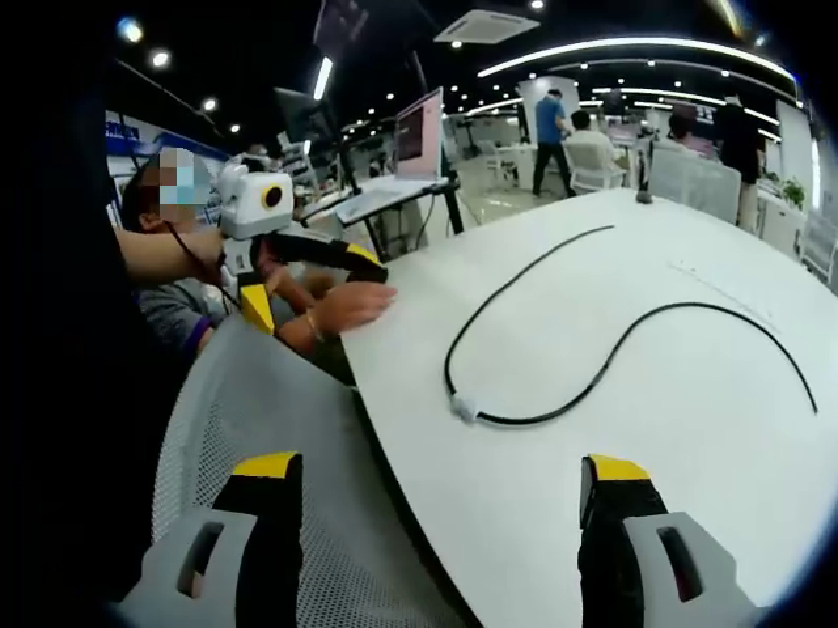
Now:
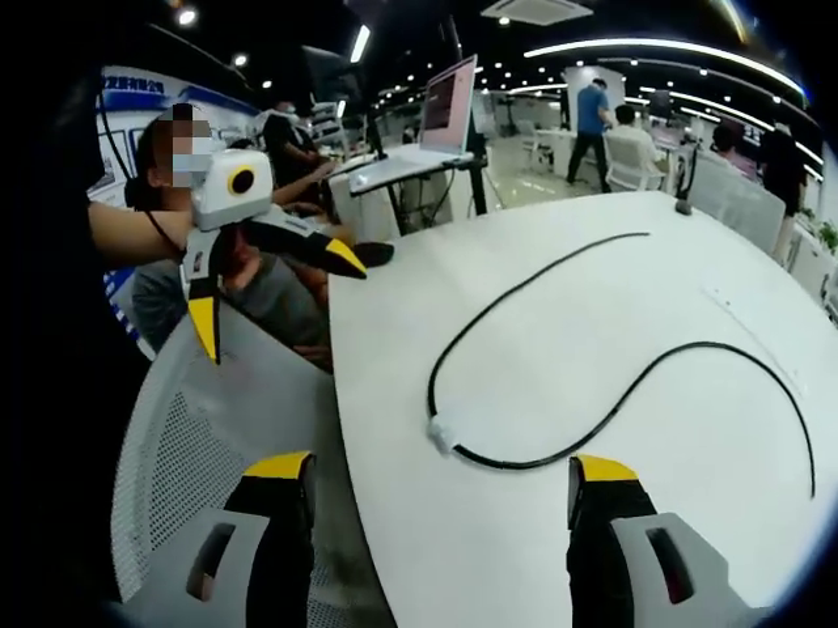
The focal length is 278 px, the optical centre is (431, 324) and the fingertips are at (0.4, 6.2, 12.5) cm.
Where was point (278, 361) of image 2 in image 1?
[300, 370]
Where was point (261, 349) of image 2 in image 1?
[283, 360]
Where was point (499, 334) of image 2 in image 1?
[496, 324]
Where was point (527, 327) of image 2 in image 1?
[518, 316]
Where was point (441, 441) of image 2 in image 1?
[465, 413]
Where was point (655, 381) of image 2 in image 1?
[638, 338]
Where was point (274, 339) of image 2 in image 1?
[292, 352]
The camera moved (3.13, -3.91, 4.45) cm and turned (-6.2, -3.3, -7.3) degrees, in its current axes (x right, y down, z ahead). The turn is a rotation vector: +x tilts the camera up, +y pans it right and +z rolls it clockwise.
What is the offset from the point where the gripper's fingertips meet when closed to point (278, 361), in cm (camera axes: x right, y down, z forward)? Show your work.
Match in image 1: (300, 370)
Lens distortion: too large to triangulate
Estimated depth ≈ 29.0 cm
Right of the camera ≈ -18.0 cm
Down from the camera ≈ 4.4 cm
Offset = (right, down, depth) − fingertips = (-18.0, 4.4, 29.0) − (0.4, 6.2, 12.5) = (-18.4, -1.8, 16.5) cm
If I closed now, would that point be between the fingertips? no
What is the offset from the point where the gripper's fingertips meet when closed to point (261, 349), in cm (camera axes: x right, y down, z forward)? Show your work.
Match in image 1: (283, 360)
Lens distortion: too large to triangulate
Estimated depth ≈ 27.4 cm
Right of the camera ≈ -19.4 cm
Down from the camera ≈ 2.9 cm
Offset = (right, down, depth) − fingertips = (-19.4, 2.9, 27.4) − (0.4, 6.2, 12.5) = (-19.8, -3.3, 14.9) cm
If I closed now, would that point be between the fingertips? no
